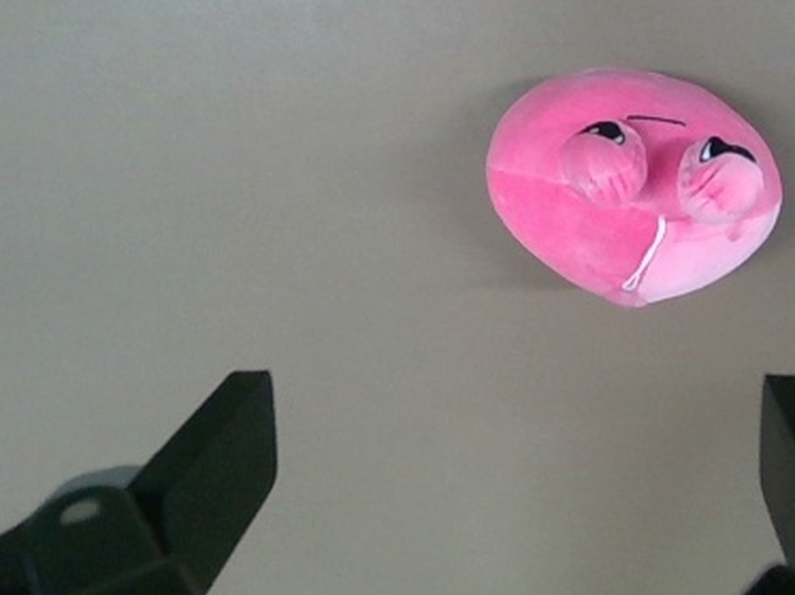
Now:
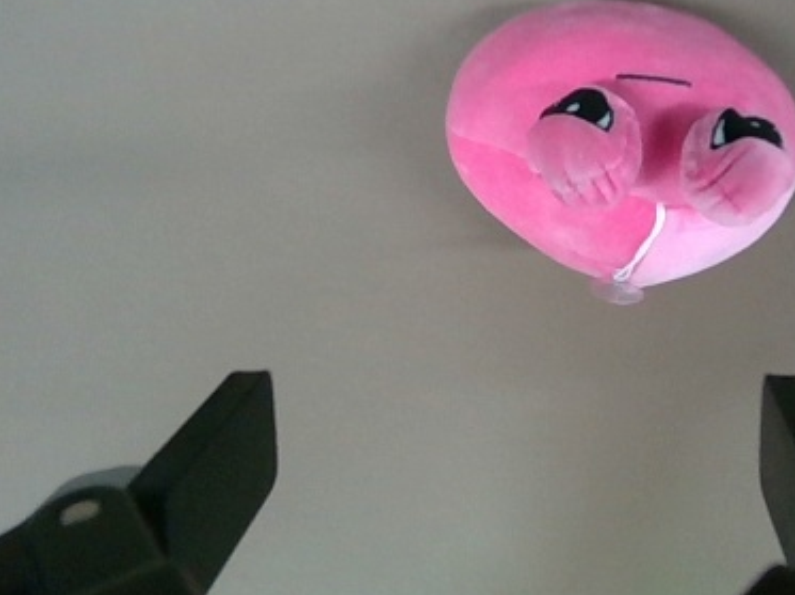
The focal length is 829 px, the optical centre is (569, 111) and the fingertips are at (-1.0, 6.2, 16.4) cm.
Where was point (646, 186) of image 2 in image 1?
[650, 201]
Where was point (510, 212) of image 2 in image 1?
[537, 234]
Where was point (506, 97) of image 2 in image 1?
[539, 135]
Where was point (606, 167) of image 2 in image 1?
[620, 170]
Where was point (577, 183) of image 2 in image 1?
[597, 181]
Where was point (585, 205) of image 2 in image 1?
[603, 203]
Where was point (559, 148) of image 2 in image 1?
[584, 155]
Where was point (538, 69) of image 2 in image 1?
[565, 112]
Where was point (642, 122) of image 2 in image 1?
[647, 148]
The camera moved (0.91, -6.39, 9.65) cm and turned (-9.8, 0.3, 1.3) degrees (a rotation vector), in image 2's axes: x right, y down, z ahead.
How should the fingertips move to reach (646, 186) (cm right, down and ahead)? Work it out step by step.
In image 1: (650, 201)
Lens distortion: small
Without the rotation = (650, 201) rotated by (9.8, -0.3, -1.3) degrees = (646, 57)
Disparity in y = 57 - 186 = -129 px
Pixels from centre = 57 - 111 = -54 px
Depth = (focal length × move down - pixels from centre × move ahead) / disparity = (829 × (-6.39) - (-54) × 9.65) / (-129) = (-5297.31 - (-521.1)) / (-129) = -4776.21 / (-129) = 37.0 cm
Right of the camera = (x - centre x) × depth / focal length = (646 - 569) × 37.0 / 829 = 3.4 cm
Down from the camera = (y - centre y) × depth / focal length = (186 - 111) × 37.0 / 829 = 3.3 cm
Offset = (right, down, depth) - fingertips = (3.4, 3.3, 37.0) - (-1.0, 6.2, 16.4) = (4.4, -2.9, 20.6) cm
Would closing now pinch that exact spot? no
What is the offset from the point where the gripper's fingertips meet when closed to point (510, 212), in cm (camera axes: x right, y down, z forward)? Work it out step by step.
In image 1: (537, 234)
Lens distortion: small
Without the rotation = (537, 234) rotated by (9.8, -0.3, -1.3) degrees = (534, 92)
Disparity in y = 92 - 212 = -120 px
Pixels from centre = 92 - 111 = -19 px
Depth = (focal length × move down - pixels from centre × move ahead) / disparity = (829 × (-6.39) - (-19) × 9.65) / (-120) = (-5297.31 - (-183.35)) / (-120) = -5113.96 / (-120) = 42.6 cm
Right of the camera = (x - centre x) × depth / focal length = (510 - 569) × 42.6 / 829 = -3.0 cm
Down from the camera = (y - centre y) × depth / focal length = (212 - 111) × 42.6 / 829 = 5.2 cm
Offset = (right, down, depth) - fingertips = (-3.0, 5.2, 42.6) - (-1.0, 6.2, 16.4) = (-2.0, -1.0, 26.2) cm
Would closing now pinch that exact spot? no
